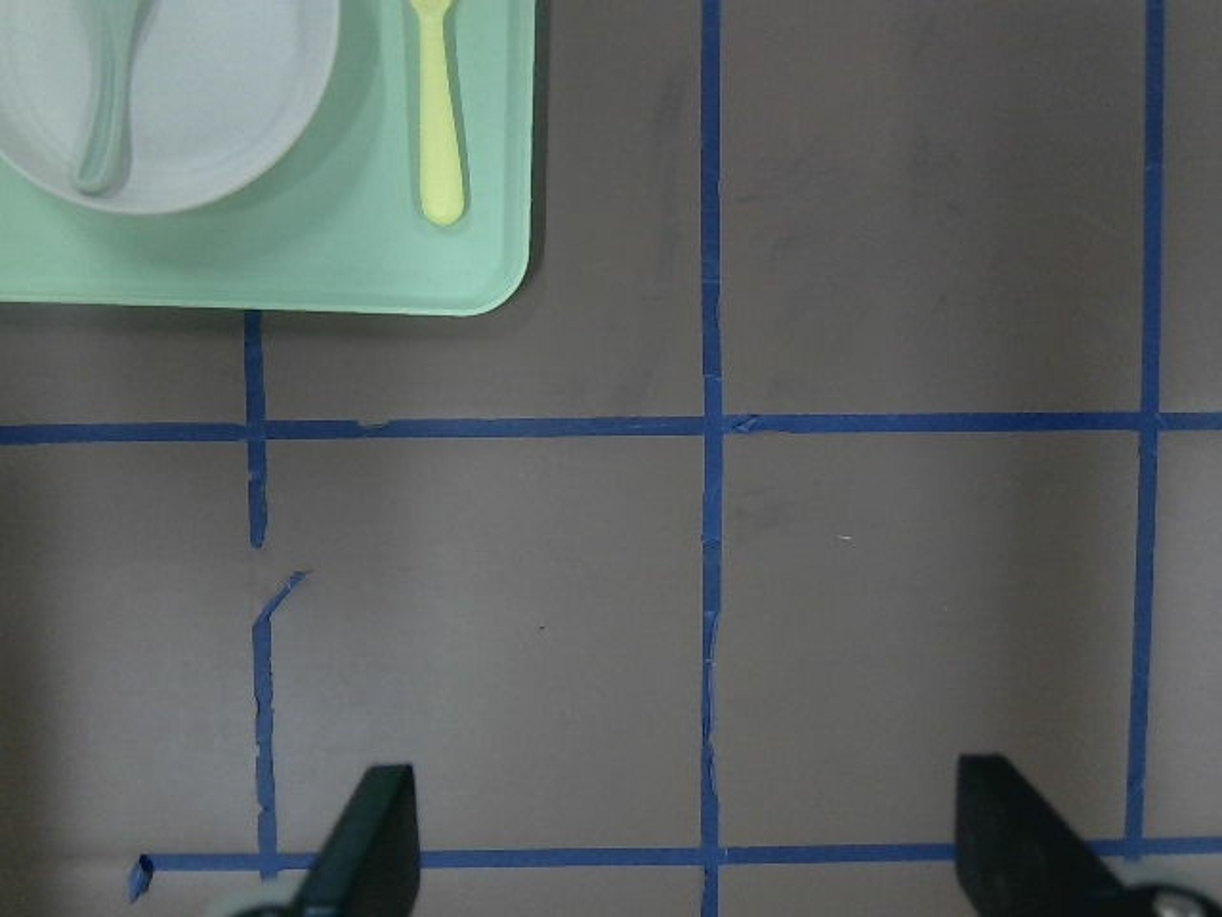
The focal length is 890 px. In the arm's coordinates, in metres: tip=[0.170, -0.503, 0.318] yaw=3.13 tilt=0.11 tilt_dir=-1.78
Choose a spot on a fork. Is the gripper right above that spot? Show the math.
Fork: pixel (443, 199)
Spot straight below the gripper: (631, 571)
Error right in the picture ≈ -0.093 m
Error up in the picture ≈ 0.196 m
Picture right, in the arm's axes = (cos(yaw), sin(yaw)) = (cos(3.13), sin(3.13)) = (-1.000, 0.012)
Picture up, in the arm's axes = (-sin(yaw), cos(yaw)) = (-0.012, -1.000)
Move = error right × picture right + error up × picture up = -0.093 × (-1.000, 0.012) + 0.196 × (-0.012, -1.000) = (0.091, -0.197) m
New position = tip + move = (0.170, -0.503) + (0.091, -0.197) = (0.261, -0.700) m
Length of the move = √(0.091² + (-0.197)²) = 0.217 m
Lined up (within 0.02 m)? 0.217 ≥ 0.02, so no
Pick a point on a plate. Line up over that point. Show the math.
Plate: pixel (231, 75)
Spot straight below the gripper: (631, 571)
Error right in the picture ≈ -0.200 m
Error up in the picture ≈ 0.262 m
Picture right, in the arm's axes = (cos(yaw), sin(yaw)) = (cos(3.13), sin(3.13)) = (-1.000, 0.012)
Picture up, in the arm's axes = (-sin(yaw), cos(yaw)) = (-0.012, -1.000)
Move = error right × picture right + error up × picture up = -0.200 × (-1.000, 0.012) + 0.262 × (-0.012, -1.000) = (0.197, -0.264) m
New position = tip + move = (0.170, -0.503) + (0.197, -0.264) = (0.367, -0.767) m
Length of the move = √(0.197² + (-0.264)²) = 0.329 m
Already lined up (within 0.02 m)? 0.329 ≥ 0.02, so no
